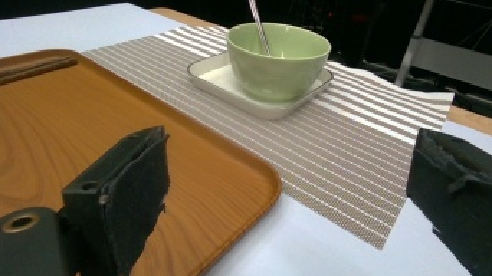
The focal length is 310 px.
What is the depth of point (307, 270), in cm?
19.9
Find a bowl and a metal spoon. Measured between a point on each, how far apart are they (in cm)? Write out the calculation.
Bowl: pixel (275, 76), depth ~ 32.7 cm
Metal spoon: pixel (262, 33), depth ~ 39.7 cm
Difference in the image plane ~ 6.8 cm
Depth difference = 39.7 - 32.7 = 7.0 cm
Distance = sqrt(difference in the image plane**2 + depth difference**2) = sqrt(6.8**2 + 7.0**2) = 9.8 cm
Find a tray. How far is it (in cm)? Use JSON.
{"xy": [38, 125], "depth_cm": 29.1}
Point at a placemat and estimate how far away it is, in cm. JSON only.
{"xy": [337, 148], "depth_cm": 30.8}
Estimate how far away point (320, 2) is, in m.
1.95
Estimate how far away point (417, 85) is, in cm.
186.6
